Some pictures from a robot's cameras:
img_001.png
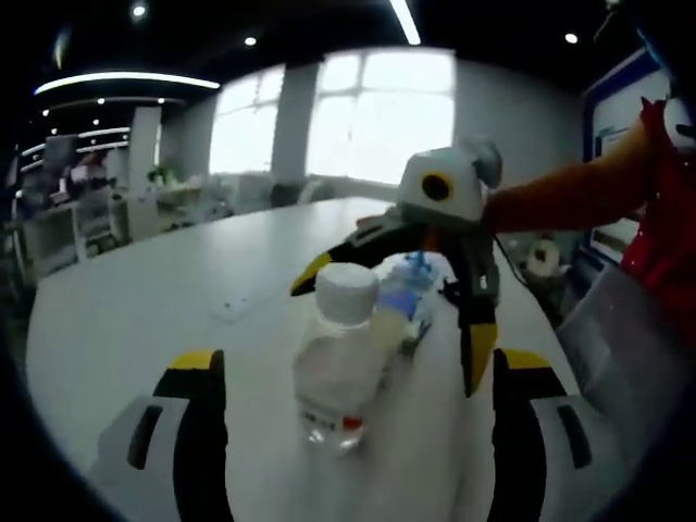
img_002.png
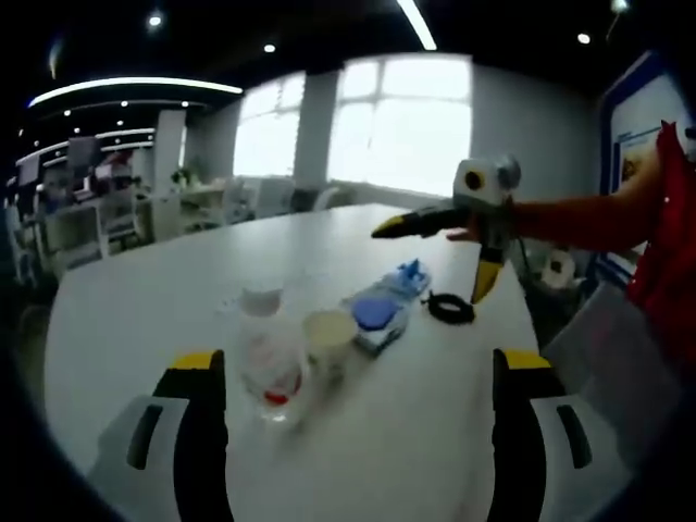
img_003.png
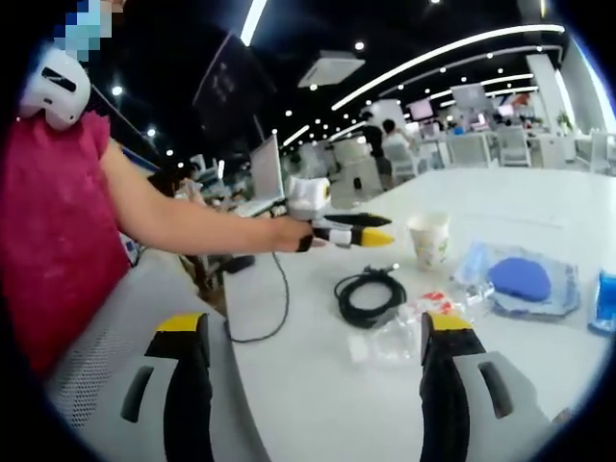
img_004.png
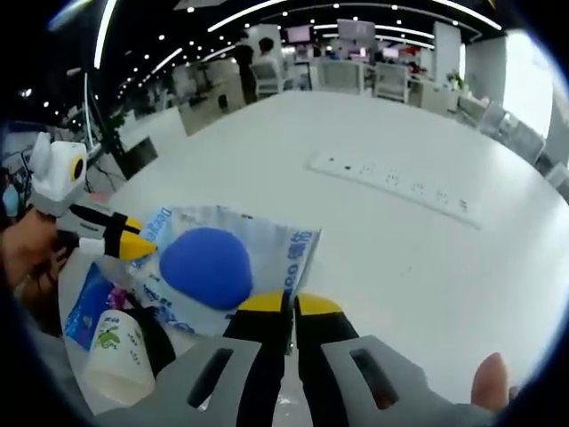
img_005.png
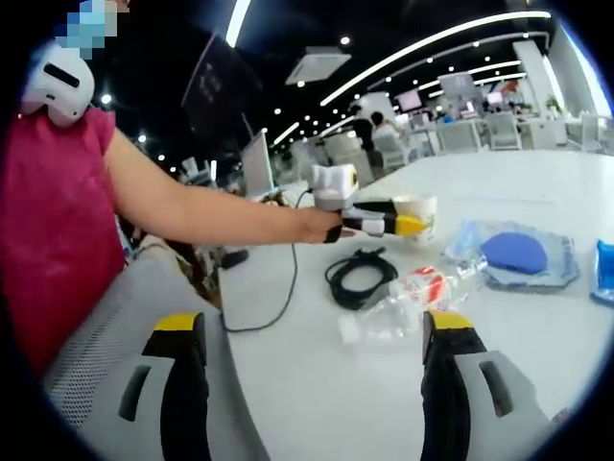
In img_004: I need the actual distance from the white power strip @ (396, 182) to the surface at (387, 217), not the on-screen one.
~8 cm.

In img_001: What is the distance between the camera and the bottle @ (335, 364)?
~11 cm.

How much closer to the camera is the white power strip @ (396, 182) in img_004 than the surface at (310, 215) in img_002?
112 cm.

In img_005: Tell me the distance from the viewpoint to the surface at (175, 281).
~31 cm.

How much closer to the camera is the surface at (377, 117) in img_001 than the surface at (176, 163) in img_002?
145 cm.

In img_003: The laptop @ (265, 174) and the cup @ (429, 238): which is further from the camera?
The laptop.

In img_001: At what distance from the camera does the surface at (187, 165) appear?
~382 cm.

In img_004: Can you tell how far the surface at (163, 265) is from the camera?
~16 cm.

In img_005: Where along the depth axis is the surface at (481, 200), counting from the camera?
~34 cm.

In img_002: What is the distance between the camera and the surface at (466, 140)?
~204 cm.

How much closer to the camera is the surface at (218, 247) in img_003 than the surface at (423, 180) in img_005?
35 cm.

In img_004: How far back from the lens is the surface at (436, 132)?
~37 cm.

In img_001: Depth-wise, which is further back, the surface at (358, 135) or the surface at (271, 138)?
The surface at (271, 138).

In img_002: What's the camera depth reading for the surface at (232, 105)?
~360 cm.

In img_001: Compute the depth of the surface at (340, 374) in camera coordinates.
~11 cm.

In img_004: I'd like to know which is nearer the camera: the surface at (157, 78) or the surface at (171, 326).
The surface at (171, 326).

